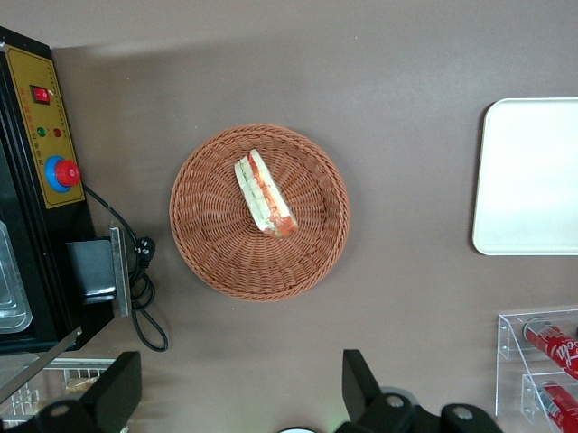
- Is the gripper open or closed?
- The gripper is open.
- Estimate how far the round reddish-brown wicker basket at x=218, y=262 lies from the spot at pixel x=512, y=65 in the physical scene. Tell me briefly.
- 58.6 cm or so.
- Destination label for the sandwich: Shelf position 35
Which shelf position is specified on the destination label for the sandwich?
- Shelf position 35
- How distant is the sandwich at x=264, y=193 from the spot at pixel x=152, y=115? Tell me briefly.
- 24.9 cm or so.
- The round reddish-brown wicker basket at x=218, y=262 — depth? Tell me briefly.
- Around 61.4 cm.
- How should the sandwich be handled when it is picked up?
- It should be gripped gently so that the soft bread is not crushed.
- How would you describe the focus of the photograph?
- Generally sharp and clear
